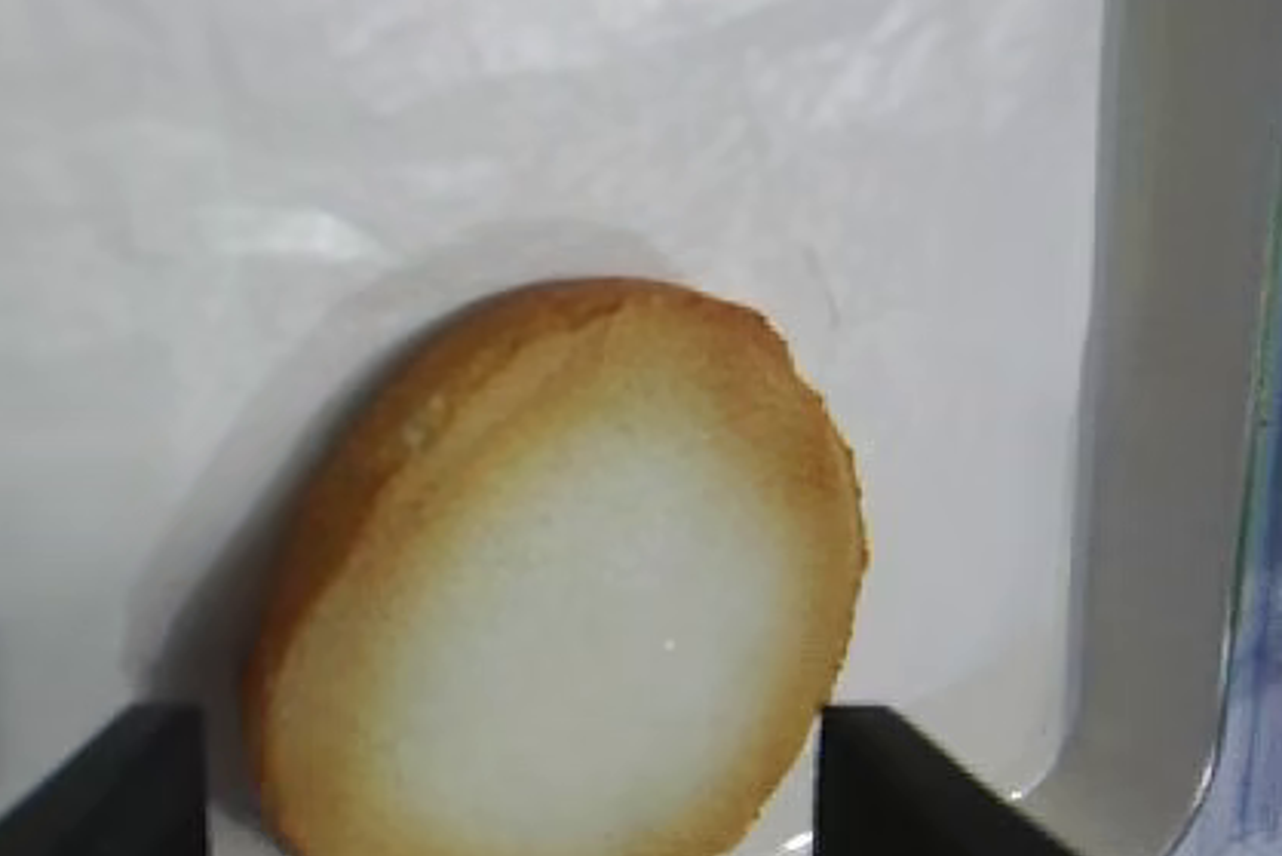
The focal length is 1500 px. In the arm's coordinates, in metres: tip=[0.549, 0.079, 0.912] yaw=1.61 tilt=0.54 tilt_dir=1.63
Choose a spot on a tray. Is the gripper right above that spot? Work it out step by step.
Tray: pixel (1176, 381)
Spot straight below the gripper: (177, 497)
Error right in the image ≈ 0.169 m
Error up in the image ≈ -0.009 m (measured in the arm's xy plane; from this camera angle, the point appears above the landing spot)
Image right, in the arm's axes = (cos(yaw), sin(yaw)) = (cos(1.61), sin(1.61)) = (-0.039, 0.999)
Image up, in the arm's axes = (-sin(yaw), cos(yaw)) = (-0.999, -0.039)
Move = error right × image right + error up × image up = 0.169 × (-0.039, 0.999) + (-0.009) × (-0.999, -0.039) = (0.002, 0.169) m
Target = tip + move = (0.549, 0.079) + (0.002, 0.169) = (0.551, 0.248) m
Length of the move = √(0.002² + 0.169²) = 0.169 m
Lined up (within 0.02 m)? 0.169 ≥ 0.02, so no
